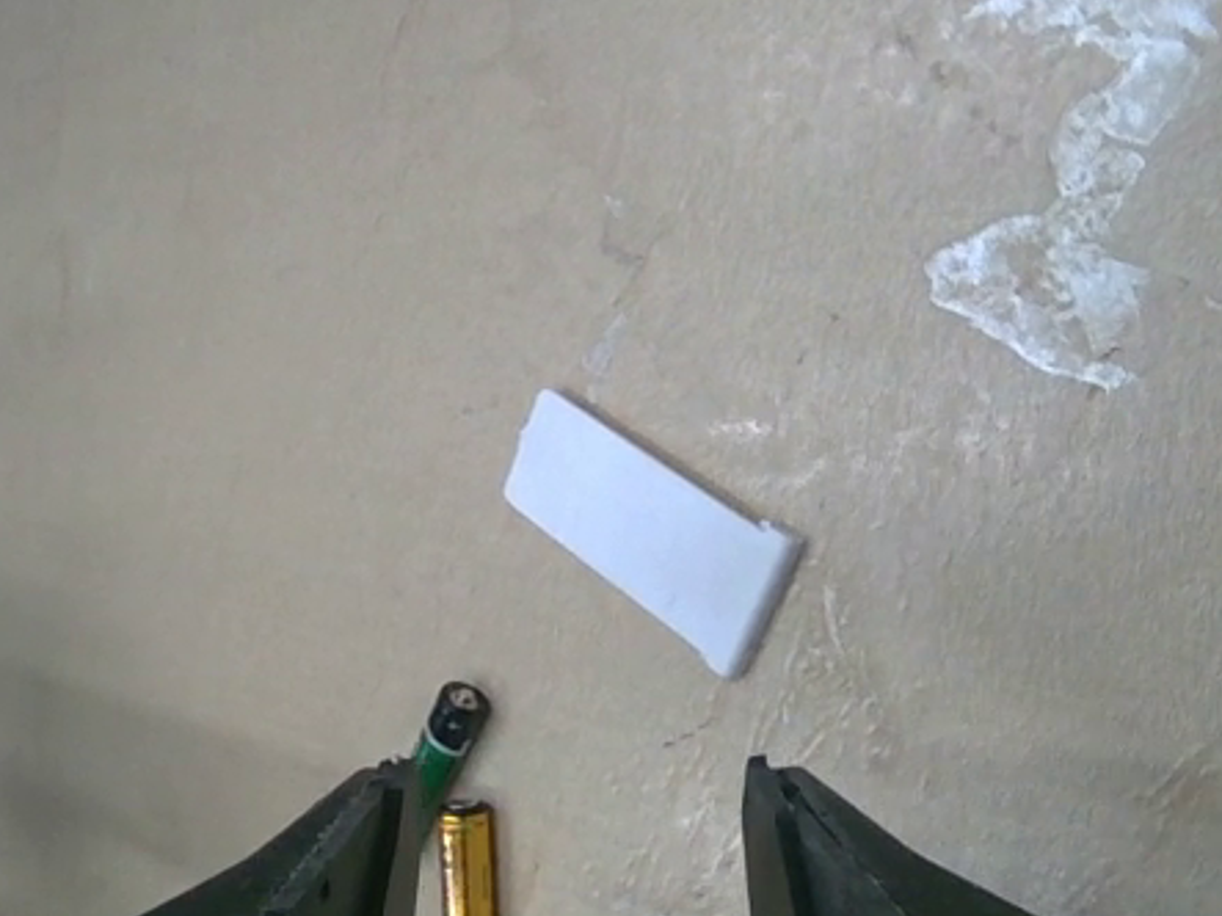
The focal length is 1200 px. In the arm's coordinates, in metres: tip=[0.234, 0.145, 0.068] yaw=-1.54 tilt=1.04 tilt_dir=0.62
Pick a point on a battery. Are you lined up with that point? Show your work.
Battery: at (467, 823)
Spot straight below the gripper: (827, 701)
Gap right in the image ≈ -0.077 m
Gap up in the image ≈ -0.031 m
Image right, in the arm's axes = (cos(yaw), sin(yaw)) = (cos(-1.54), sin(-1.54)) = (0.031, -1.000)
Image up, in the arm's axes = (-sin(yaw), cos(yaw)) = (1.000, 0.031)
Move = gap right × image right + gap up × image up = -0.077 × (0.031, -1.000) + (-0.031) × (1.000, 0.031) = (-0.033, 0.076) m
Target = tip + move = (0.234, 0.145) + (-0.033, 0.076) = (0.201, 0.221) m
Distance to move = √((-0.033)² + 0.076²) = 0.083 m
Lined up (within 0.02 m)? 0.083 ≥ 0.02, so no
